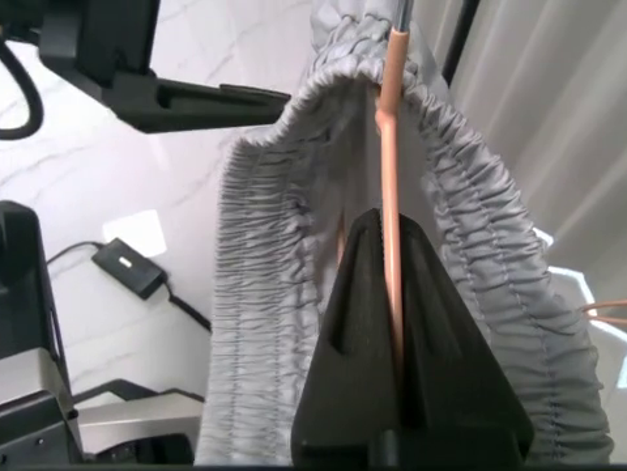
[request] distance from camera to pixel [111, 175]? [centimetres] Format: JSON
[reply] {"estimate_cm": 148}
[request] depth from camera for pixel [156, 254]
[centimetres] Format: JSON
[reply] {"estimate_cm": 134}
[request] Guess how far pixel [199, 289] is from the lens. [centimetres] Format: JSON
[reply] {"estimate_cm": 129}
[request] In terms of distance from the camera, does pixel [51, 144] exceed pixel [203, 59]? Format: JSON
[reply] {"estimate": false}
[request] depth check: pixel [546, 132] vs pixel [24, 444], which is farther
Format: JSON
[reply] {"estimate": "pixel [546, 132]"}
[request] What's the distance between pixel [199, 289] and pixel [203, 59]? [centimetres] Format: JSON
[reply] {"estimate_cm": 107}
